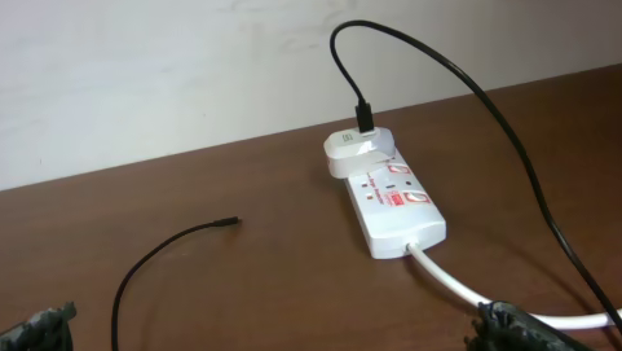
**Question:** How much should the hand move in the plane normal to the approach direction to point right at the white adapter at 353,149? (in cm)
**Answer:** Right 7.6 cm, down 7.3 cm.

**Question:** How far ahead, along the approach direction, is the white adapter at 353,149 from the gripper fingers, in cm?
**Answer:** 31.8 cm.

